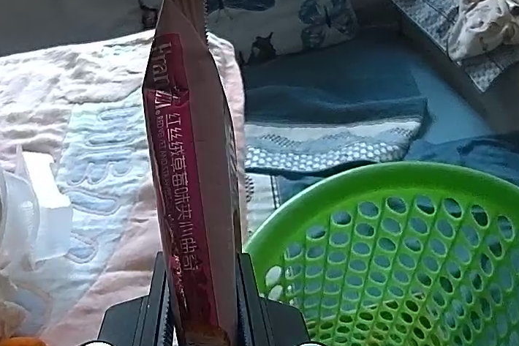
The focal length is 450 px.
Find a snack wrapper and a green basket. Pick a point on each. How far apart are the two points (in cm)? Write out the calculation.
Snack wrapper: at (188, 115), depth ~ 8.5 cm
Green basket: at (427, 270), depth ~ 34.0 cm
Difference in the image plane ~ 22.2 cm
Depth difference = 34.0 - 8.5 = 25.5 cm
Straight-line distance = sqrt(difference in the image plane**2 + depth difference**2) = sqrt(22.2**2 + 25.5**2) = 33.8 cm
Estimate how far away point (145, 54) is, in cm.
55.3
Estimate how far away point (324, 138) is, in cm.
86.2
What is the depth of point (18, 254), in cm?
25.9
